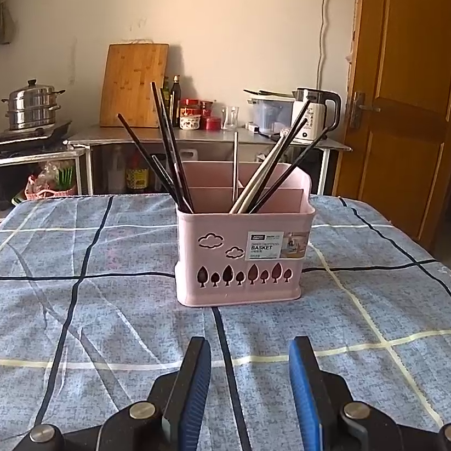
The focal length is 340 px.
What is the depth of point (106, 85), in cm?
139.5
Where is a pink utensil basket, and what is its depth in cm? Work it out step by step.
Pixel: (233, 257)
Endpoints: (178, 233), (308, 238)
Apparent size = √((308 - 178)² + (238 - 233)²) = 130 px
Physical size ≈ 14.0 cm
Depth = focal length × physical size / apparent size = 340 × 14.0 / 130 = 36.6 cm
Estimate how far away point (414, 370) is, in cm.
30.1
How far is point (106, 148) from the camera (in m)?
1.440
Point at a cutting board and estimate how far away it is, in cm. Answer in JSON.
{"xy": [133, 64], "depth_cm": 137.9}
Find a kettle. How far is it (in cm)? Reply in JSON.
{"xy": [315, 116], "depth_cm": 130.6}
